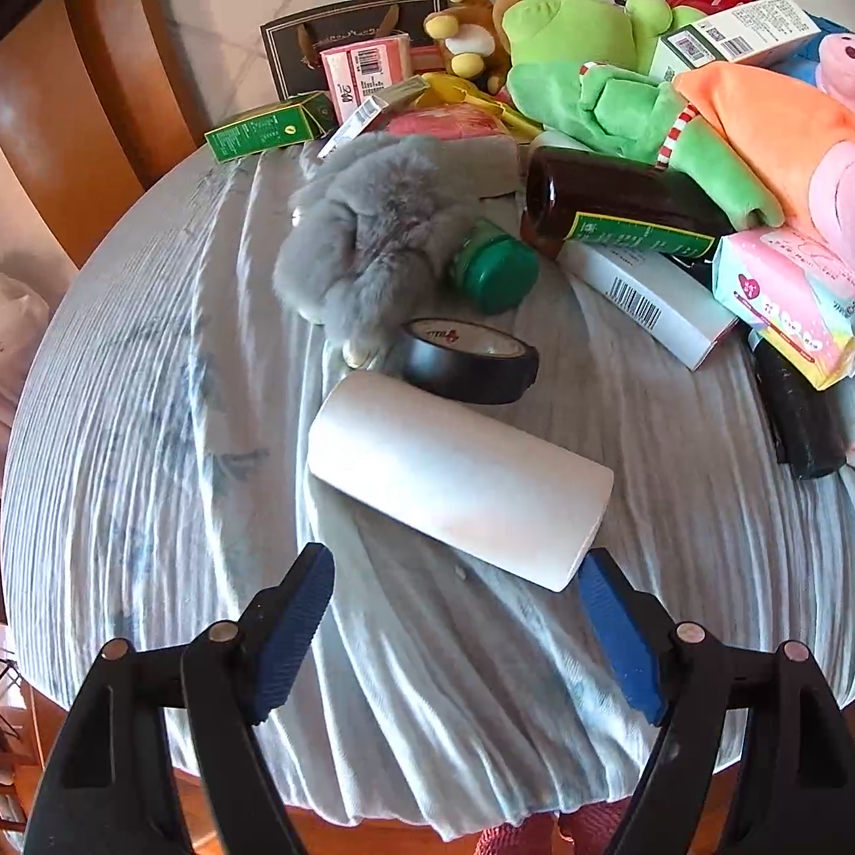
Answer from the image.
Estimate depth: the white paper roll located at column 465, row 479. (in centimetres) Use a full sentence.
Measured from the camera, the white paper roll located at column 465, row 479 is 12.5 centimetres away.
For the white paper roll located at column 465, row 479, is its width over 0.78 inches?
yes
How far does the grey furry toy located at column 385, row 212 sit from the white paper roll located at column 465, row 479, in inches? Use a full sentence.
In the real scene, the white paper roll located at column 465, row 479 and the grey furry toy located at column 385, row 212 are separated by 4.5 inches, point to point.
